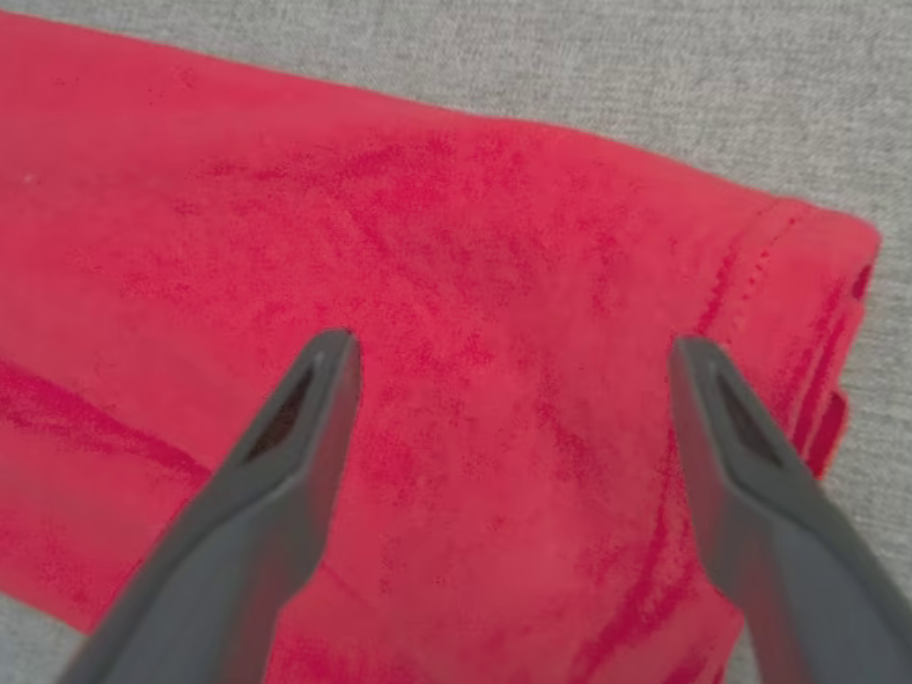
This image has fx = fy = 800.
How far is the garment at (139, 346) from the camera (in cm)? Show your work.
Real size ≈ 13.2 cm
Endpoints: (56, 615), (229, 61)
Size in pixels = sqrt((229 - 56)^2 + (615 - 61)^2) = 580 px
Depth = focal length * real size / size in pixels = 800 * 13.2 / 580 = 18.2 cm
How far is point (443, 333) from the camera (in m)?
0.156
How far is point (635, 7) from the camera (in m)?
0.171
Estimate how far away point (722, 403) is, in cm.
9.2
